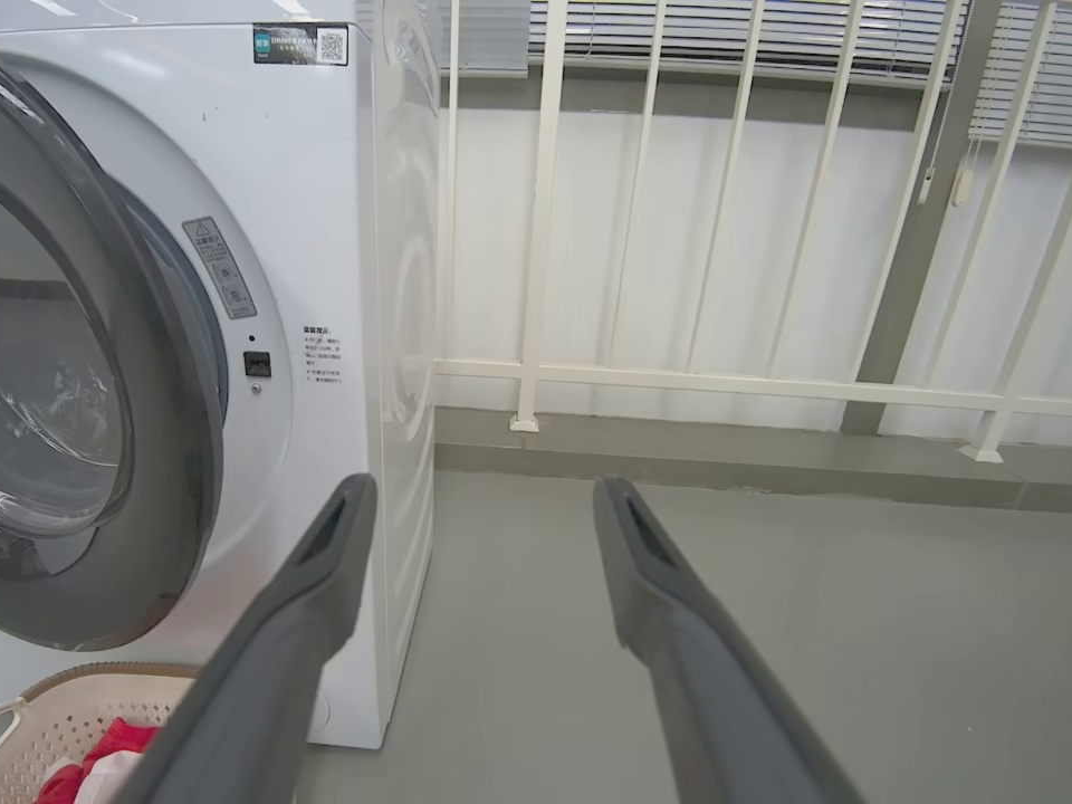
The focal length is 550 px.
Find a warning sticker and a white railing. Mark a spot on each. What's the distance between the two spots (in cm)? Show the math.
Warning sticker: at (202, 230), depth: about 41.8 cm
White railing: at (1001, 403), depth: about 117.4 cm
Difference in the image plane: about 141.6 cm
Depth difference = 117.4 - 41.8 = 75.6 cm
Straight-line distance = sqrt(difference in the image plane^2 + depth difference^2) = sqrt(141.6^2 + 75.6^2) = 160.5 cm
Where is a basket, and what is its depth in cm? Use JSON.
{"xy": [68, 707], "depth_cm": 52.8}
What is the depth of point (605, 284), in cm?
126.7
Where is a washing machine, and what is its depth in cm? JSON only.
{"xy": [97, 191], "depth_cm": 31.8}
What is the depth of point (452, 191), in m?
1.175
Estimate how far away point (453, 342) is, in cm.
131.3
